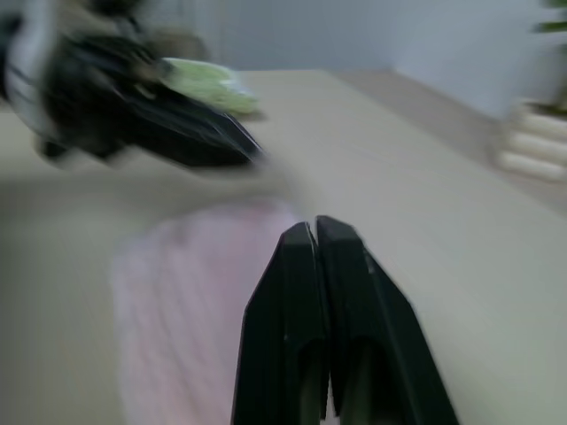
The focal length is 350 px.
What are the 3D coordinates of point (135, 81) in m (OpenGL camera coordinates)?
(-0.070, 0.063, -0.169)

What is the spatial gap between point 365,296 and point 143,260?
0.22 metres

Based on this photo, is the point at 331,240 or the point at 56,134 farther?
the point at 56,134

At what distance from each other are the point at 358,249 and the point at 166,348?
6.37 inches

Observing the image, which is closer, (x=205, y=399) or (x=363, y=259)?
(x=363, y=259)

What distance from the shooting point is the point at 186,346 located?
19.9 cm

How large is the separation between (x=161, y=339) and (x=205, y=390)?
0.04m

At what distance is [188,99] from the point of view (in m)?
0.18

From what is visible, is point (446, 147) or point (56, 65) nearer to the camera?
point (56, 65)

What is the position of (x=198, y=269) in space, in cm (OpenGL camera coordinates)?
(-5.7, -4.0, -24.5)

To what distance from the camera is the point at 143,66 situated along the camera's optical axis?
17.2 cm

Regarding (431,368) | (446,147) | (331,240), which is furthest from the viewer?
(446,147)

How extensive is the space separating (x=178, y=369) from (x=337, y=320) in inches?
6.12

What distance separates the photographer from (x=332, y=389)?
2.56 inches

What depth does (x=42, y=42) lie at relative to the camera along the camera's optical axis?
165 millimetres

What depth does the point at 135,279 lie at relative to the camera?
234mm

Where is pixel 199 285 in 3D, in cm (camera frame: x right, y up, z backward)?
(-5.3, -4.9, -23.4)

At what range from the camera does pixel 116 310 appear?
0.21m

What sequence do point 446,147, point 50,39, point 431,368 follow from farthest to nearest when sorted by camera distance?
point 446,147 > point 50,39 > point 431,368

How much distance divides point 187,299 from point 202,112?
0.388ft

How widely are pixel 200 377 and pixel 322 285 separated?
145 mm

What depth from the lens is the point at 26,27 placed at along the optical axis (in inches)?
6.57

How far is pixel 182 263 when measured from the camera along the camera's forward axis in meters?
0.25
